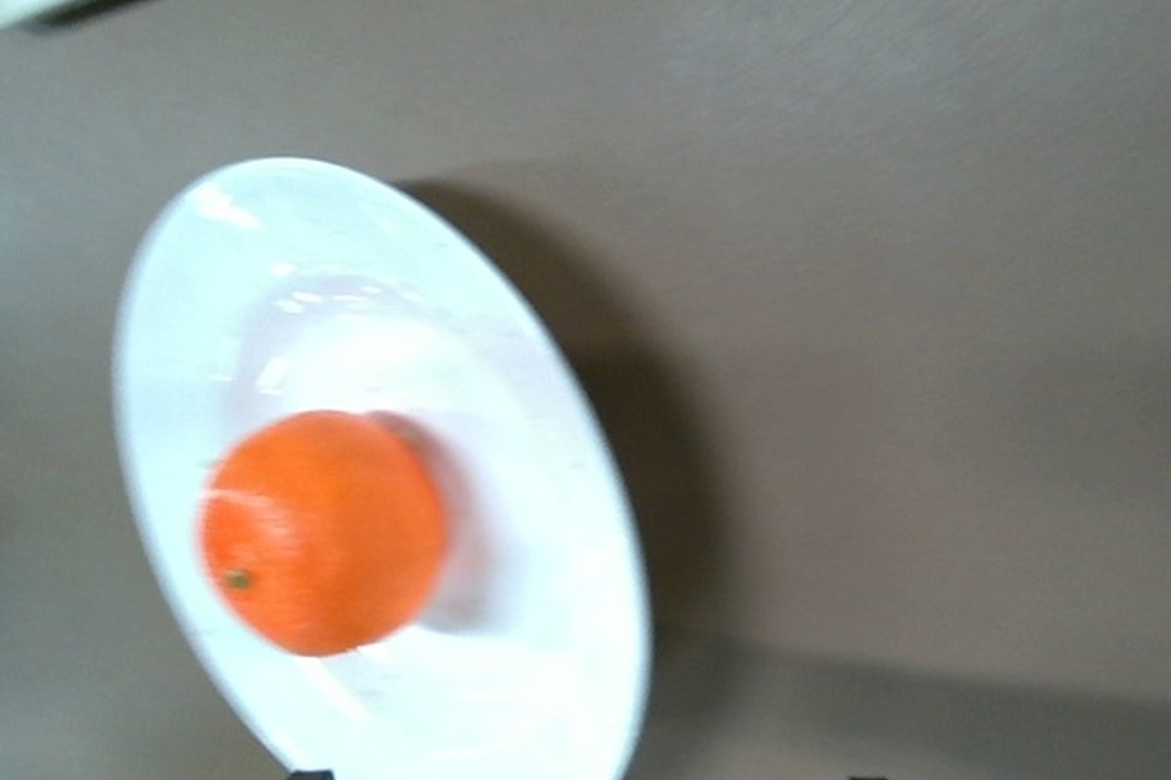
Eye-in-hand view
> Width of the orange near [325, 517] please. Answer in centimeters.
about 6.9 cm
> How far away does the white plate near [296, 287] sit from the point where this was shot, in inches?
about 10.5 in
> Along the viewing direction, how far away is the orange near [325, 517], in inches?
about 9.4 in
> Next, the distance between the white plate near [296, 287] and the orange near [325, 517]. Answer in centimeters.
about 7.8 cm
